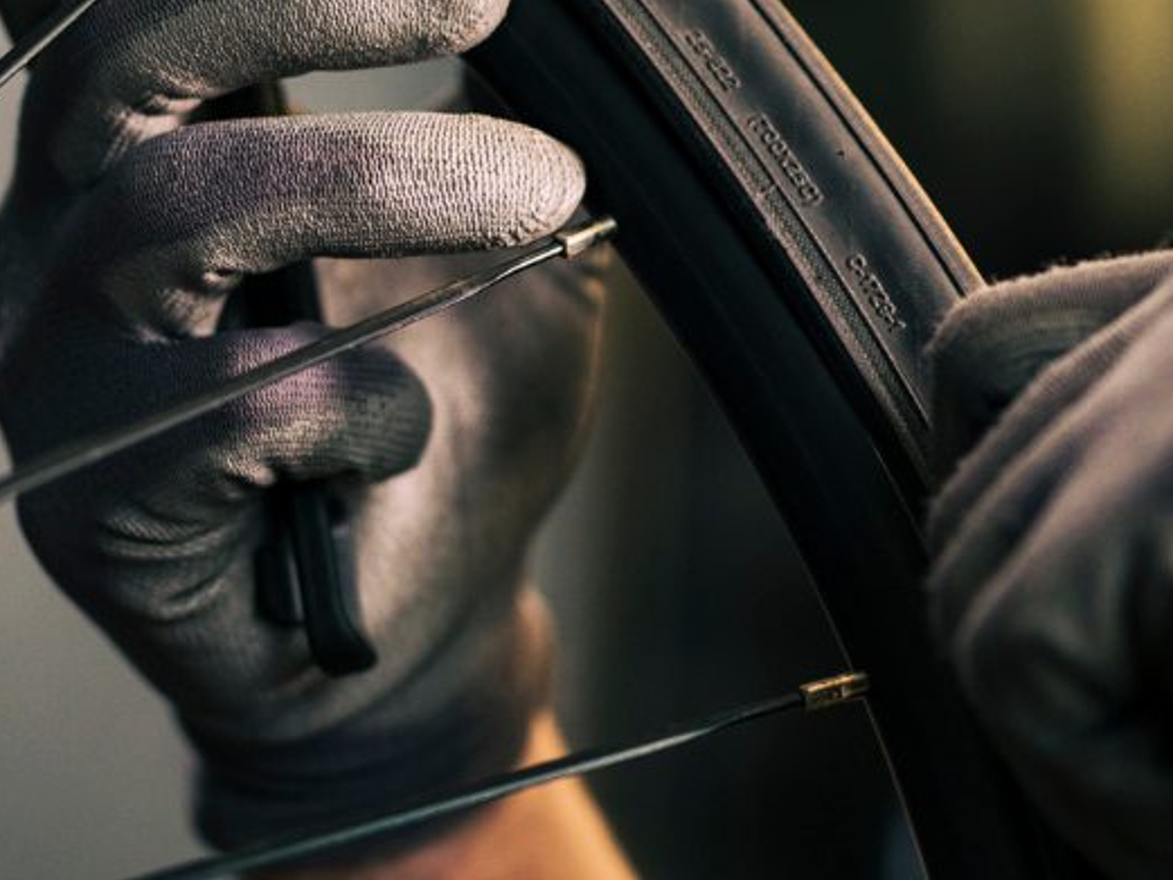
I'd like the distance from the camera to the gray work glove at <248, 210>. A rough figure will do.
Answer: That's 58 centimeters.
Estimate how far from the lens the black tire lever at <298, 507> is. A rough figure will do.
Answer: The camera is 62 centimeters from the black tire lever at <298, 507>.
